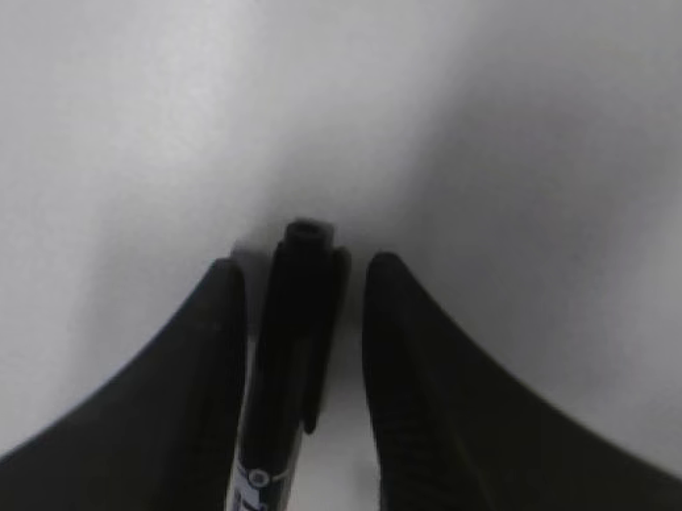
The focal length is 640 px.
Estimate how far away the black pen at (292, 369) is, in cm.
12.4
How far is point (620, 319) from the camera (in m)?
0.12
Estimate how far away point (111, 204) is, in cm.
11.8
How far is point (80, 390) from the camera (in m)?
0.13
